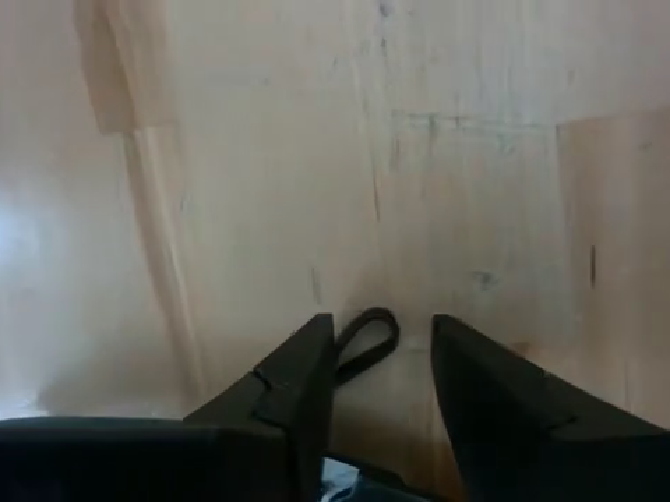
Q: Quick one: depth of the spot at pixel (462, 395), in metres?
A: 0.084
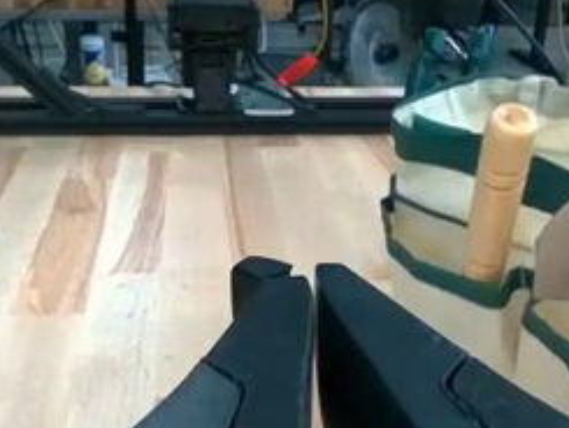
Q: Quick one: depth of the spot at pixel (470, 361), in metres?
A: 0.076
